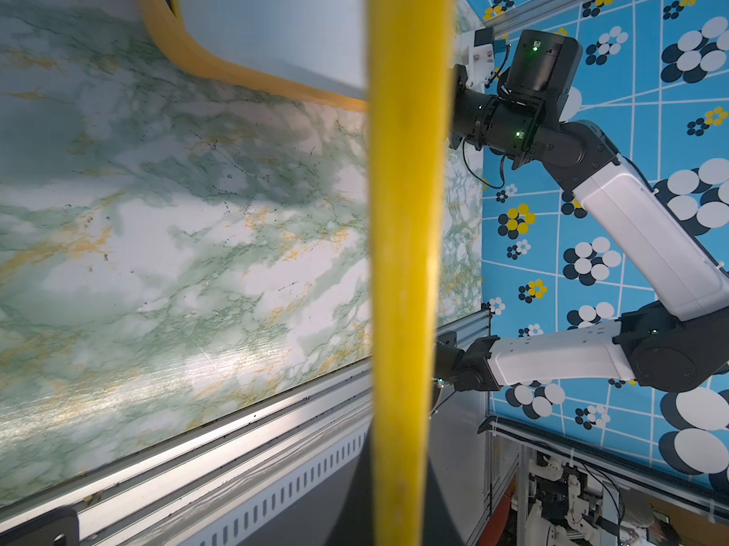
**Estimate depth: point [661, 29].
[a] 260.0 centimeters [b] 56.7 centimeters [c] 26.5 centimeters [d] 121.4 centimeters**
b

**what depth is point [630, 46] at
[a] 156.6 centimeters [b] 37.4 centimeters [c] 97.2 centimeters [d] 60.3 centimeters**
d

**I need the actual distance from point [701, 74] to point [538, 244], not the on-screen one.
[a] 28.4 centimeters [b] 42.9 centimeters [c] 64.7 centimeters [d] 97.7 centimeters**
b

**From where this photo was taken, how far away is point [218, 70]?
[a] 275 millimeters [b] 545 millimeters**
a

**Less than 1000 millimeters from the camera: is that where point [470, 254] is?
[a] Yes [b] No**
a

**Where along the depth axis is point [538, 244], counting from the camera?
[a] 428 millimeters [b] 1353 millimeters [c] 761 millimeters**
c

